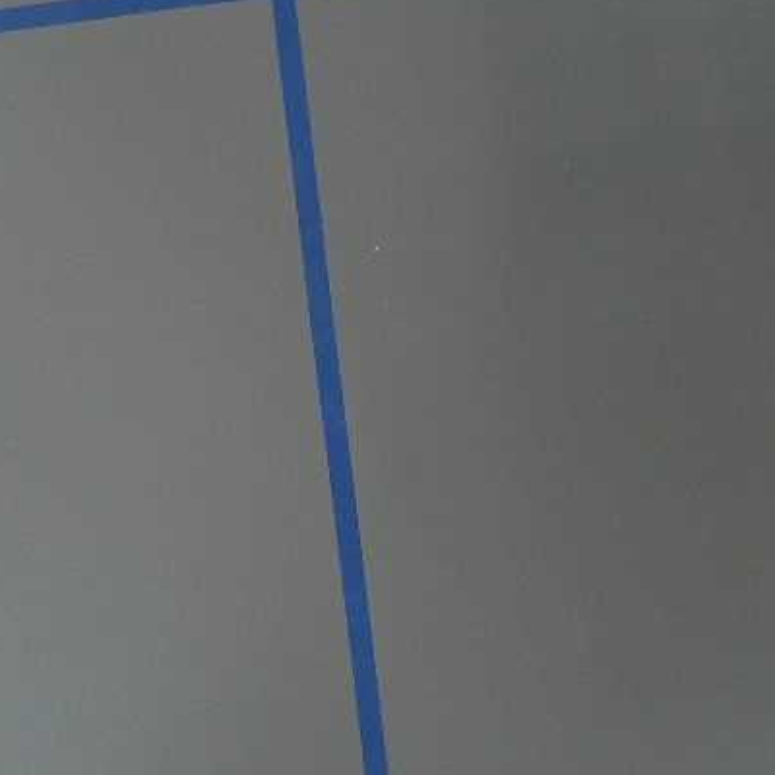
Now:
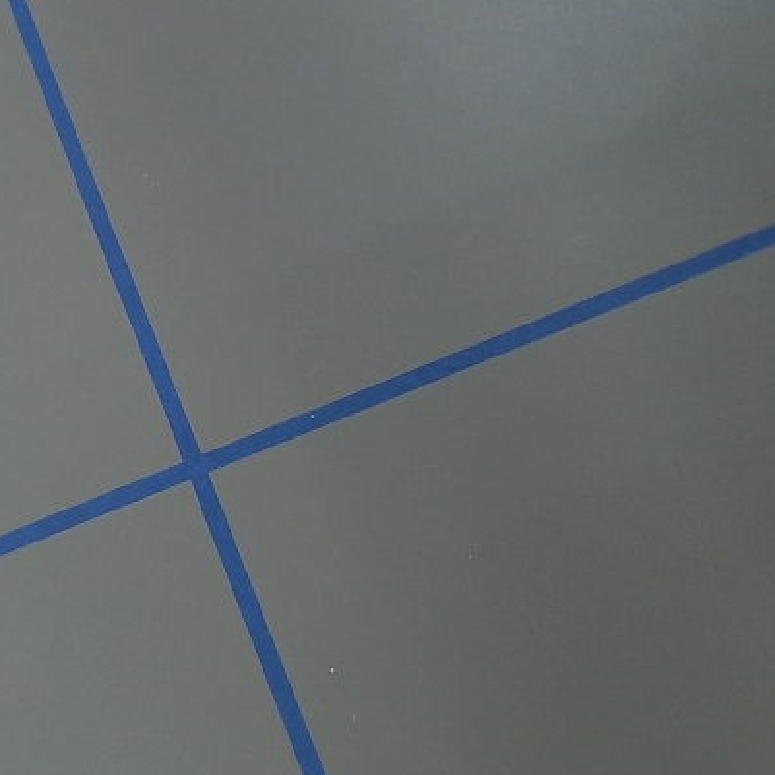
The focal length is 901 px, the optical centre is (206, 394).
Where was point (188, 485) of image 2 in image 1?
[267, 1]
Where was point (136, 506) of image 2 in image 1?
[200, 10]
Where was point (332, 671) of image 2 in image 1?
[375, 251]
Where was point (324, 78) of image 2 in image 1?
out of view
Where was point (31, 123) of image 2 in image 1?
out of view
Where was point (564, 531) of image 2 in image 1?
[677, 164]
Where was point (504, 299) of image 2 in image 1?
out of view
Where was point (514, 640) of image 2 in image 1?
[583, 266]
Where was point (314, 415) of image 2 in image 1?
out of view
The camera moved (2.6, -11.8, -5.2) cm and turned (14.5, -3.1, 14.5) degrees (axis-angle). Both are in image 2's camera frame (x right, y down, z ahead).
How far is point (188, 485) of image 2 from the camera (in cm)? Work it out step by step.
In image 1: (267, 1)
Lens distortion: small
Without the rotation = (267, 1) rotated by (-14.5, 3.1, -14.5) degrees = (244, 239)
Disparity in y = 239 − 485 = -246 px
Pixels from centre = 239 − 394 = -155 px
Depth = (focal length × move down − pixels from centre × move ahead) ÷ disparity = (901 × (-11.8) − (-155) × (-5.2)) ÷ (-246) = (-10631.8 − 806) ÷ (-246) = -11437.8 ÷ (-246) = 46.5 cm
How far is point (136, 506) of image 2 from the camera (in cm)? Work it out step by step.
In image 1: (200, 10)
Lens distortion: small
Without the rotation = (200, 10) rotated by (-14.5, 3.1, -14.5) degrees = (186, 263)
Disparity in y = 263 − 506 = -243 px
Pixels from centre = 263 − 394 = -131 px
Depth = (focal length × move down − pixels from centre × move ahead) ÷ disparity = (901 × (-11.8) − (-131) × (-5.2)) ÷ (-243) = (-10631.8 − 681.2) ÷ (-243) = -11313 ÷ (-243) = 46.6 cm
